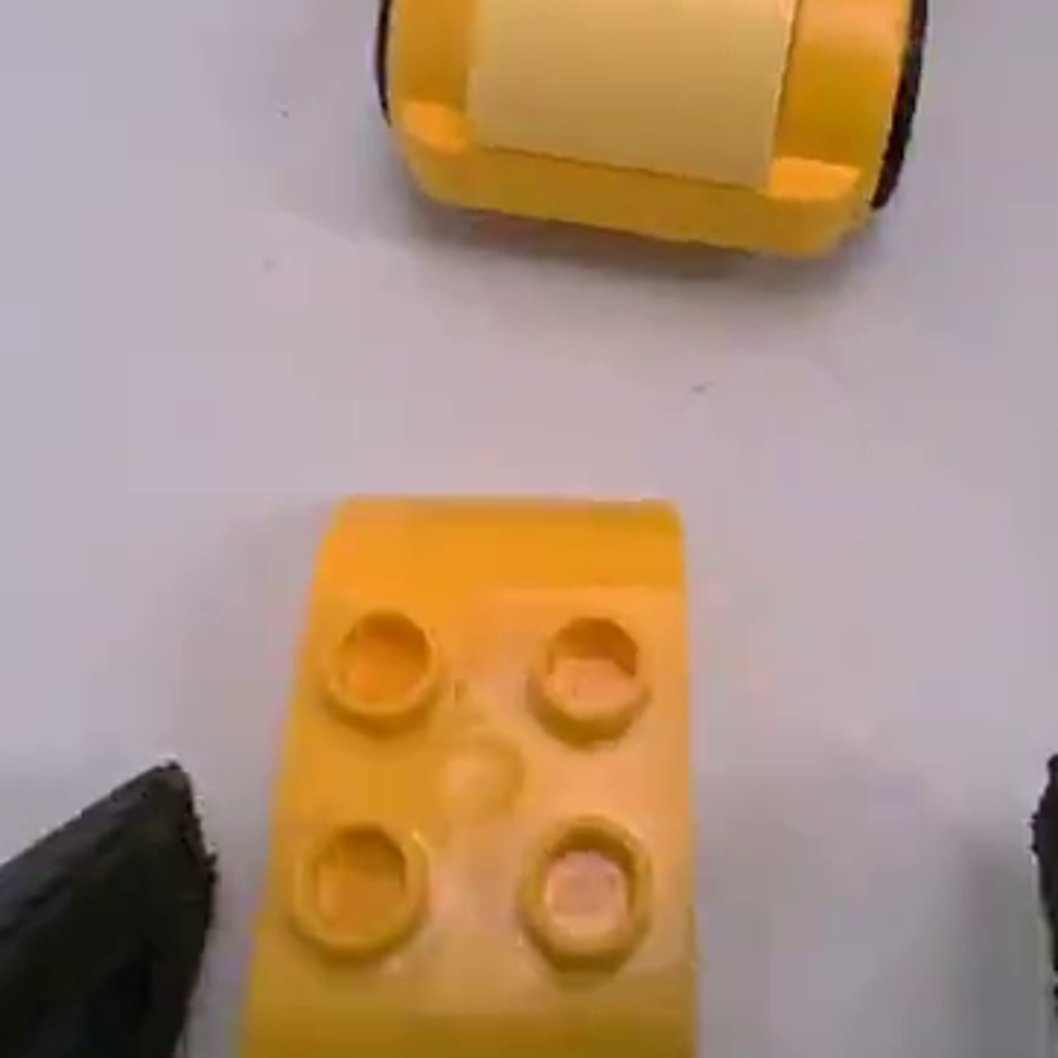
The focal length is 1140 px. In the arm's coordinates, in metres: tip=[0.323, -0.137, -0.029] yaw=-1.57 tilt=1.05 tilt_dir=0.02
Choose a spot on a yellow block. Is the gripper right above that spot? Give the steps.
Yellow block: pixel (473, 925)
Spot straight below the gripper: (625, 823)
Gap right in the picture: about -0.010 m
Gap up in the picture: about -0.010 m
Picture right, in the arm's axes = (cos(yaw), sin(yaw)) = (cos(-1.57), sin(-1.57)) = (0.001, -1.000)
Picture up, in the arm's axes = (-sin(yaw), cos(yaw)) = (1.000, 0.001)
Move = gap right * picture right + gap up * picture up = -0.010 * (0.001, -1.000) + (-0.010) * (1.000, 0.001) = (-0.010, 0.010) m
Goal = tip + move = (0.323, -0.137) + (-0.010, 0.010) = (0.313, -0.127) m
Length of the move = sqrt((-0.010)^2 + 0.010^2) = 0.014 m
Lined up (within 0.02 m)? 0.014 < 0.02, so yes
